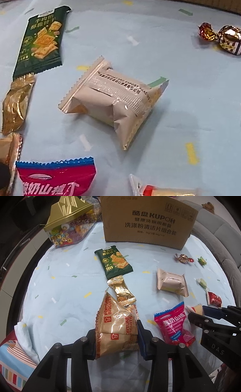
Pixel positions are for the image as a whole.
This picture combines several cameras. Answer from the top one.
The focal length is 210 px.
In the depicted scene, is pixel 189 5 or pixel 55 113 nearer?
pixel 55 113

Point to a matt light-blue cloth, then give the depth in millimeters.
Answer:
(234, 125), 131 millimeters

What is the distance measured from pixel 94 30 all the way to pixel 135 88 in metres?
0.106

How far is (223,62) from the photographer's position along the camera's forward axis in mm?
160

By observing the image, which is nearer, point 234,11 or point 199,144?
point 199,144

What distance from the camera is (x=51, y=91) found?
0.178m

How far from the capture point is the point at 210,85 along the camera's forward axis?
5.93 inches

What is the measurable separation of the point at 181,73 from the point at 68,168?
0.107 m

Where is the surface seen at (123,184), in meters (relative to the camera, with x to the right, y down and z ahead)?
(0.001, 0.054, 0.126)

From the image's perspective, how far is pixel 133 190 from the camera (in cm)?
11.5

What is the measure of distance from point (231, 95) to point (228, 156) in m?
0.048

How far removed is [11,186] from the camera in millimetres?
135

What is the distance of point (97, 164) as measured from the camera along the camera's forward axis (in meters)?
0.137

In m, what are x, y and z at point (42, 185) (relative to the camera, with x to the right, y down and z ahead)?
(-0.047, 0.047, 0.109)

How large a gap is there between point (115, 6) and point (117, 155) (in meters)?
0.165

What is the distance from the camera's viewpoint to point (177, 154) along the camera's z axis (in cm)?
12.9

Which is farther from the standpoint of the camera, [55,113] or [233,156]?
[55,113]

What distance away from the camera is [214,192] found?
111 mm
